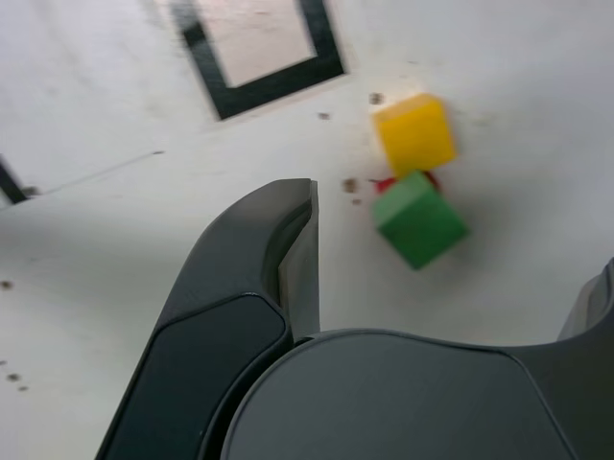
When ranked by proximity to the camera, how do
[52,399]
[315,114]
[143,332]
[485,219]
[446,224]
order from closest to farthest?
[446,224] → [315,114] → [485,219] → [143,332] → [52,399]

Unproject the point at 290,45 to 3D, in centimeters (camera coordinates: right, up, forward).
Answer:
(-0.9, 12.2, 24.6)

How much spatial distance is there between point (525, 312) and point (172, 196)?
12.45 inches

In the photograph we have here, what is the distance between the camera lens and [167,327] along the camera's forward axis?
0.07 meters

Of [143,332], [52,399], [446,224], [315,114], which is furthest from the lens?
[52,399]

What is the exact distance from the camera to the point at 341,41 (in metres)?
0.24

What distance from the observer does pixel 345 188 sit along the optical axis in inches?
11.29

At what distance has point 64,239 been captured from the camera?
1.042ft

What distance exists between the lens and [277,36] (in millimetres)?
244

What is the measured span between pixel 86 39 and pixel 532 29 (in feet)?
0.96

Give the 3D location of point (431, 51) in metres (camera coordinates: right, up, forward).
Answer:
(0.083, 0.118, 0.244)

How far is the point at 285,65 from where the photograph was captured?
25.2 cm

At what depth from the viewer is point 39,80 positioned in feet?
0.86

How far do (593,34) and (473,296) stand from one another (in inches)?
8.04

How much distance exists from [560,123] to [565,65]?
37mm

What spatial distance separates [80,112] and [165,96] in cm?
6.7

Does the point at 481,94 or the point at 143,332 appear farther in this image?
the point at 143,332

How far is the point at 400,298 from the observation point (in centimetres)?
32.6

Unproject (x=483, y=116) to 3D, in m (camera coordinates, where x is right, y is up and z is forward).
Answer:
(0.125, 0.080, 0.259)

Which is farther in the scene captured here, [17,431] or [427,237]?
[17,431]

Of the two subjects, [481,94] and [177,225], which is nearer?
[481,94]

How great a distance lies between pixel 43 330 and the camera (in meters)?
0.36

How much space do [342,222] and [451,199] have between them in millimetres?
85
